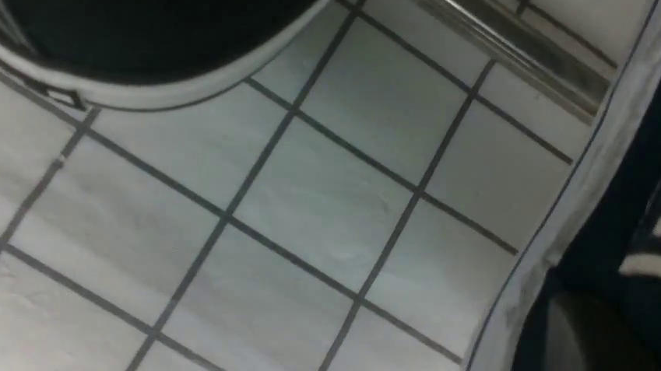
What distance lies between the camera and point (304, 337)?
0.216 m

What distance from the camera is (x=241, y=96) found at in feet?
0.722

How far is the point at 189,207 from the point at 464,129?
3.67 inches

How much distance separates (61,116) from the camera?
207 mm

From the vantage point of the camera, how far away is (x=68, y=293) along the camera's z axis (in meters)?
0.204

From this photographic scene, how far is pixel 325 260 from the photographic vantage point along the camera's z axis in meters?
0.219

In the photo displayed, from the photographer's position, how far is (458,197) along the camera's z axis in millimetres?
231

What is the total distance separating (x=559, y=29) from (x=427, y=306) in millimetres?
106

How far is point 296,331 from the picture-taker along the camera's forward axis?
0.707 feet

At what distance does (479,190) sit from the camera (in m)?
0.233

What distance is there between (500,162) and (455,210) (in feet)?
0.076

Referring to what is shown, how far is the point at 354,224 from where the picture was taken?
0.222 m

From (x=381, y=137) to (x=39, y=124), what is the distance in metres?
0.104

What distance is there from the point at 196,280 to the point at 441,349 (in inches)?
3.12

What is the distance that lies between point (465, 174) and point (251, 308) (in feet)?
0.270

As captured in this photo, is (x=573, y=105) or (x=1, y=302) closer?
(x=1, y=302)

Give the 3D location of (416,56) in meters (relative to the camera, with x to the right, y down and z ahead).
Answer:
(0.028, -0.043, 0.233)

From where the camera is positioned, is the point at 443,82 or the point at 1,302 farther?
the point at 443,82

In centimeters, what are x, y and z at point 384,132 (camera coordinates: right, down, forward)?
(1.8, -1.7, 22.8)

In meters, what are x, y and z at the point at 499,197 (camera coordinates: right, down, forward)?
(0.056, 0.004, 0.234)
